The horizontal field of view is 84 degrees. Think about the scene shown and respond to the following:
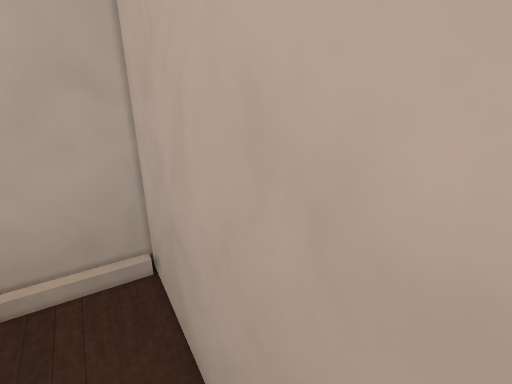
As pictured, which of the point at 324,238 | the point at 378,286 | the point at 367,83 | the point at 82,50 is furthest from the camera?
the point at 82,50

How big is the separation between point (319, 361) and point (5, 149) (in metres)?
1.653

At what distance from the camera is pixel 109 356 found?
137.5 centimetres

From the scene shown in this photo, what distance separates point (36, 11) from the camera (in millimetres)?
1250

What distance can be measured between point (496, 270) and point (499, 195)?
60mm

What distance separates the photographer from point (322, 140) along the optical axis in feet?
1.185

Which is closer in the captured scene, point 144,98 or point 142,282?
point 144,98

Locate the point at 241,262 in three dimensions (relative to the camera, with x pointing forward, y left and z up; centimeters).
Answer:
(66.0, 3.4, -16.3)

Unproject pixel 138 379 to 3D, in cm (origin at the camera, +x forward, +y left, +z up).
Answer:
(127.9, 52.6, -84.0)

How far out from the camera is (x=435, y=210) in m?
0.256

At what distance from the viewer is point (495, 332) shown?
0.233m

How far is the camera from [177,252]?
1257mm

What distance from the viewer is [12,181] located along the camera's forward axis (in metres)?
1.423

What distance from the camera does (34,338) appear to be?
145.3 centimetres

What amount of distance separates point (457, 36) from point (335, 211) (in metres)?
0.212

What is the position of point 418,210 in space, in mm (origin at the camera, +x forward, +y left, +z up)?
(270, -153, -17)

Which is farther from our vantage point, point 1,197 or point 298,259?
point 1,197

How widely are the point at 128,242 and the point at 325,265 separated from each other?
1.735m

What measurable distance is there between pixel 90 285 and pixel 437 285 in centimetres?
192.3

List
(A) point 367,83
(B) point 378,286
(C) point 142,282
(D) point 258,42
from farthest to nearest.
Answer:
(C) point 142,282 → (D) point 258,42 → (B) point 378,286 → (A) point 367,83

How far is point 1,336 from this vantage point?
4.784 ft

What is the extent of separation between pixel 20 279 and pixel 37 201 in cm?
48.0
